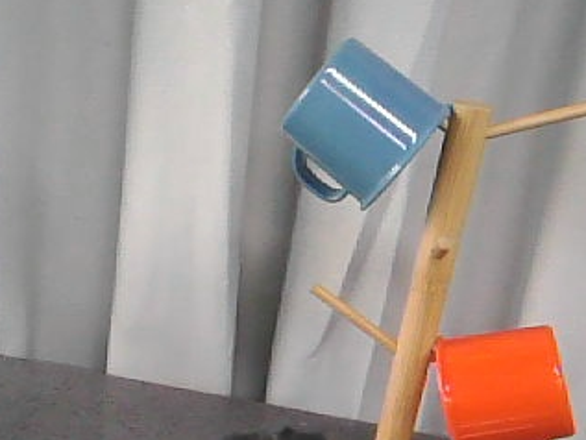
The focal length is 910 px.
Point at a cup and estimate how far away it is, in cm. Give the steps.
Location: (361, 121)
Edges: (306, 87), (402, 167)
Size in pixels = sqrt((402 - 306)^2 + (167 - 87)^2) = 125 px
Actual size: about 6.7 cm
Distance from the camera = focal length * actual size / size in pixels = 910 * 6.7 / 125 = 48.8 cm
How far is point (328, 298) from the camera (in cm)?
54.4
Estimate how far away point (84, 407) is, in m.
0.690
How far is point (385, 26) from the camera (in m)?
0.605
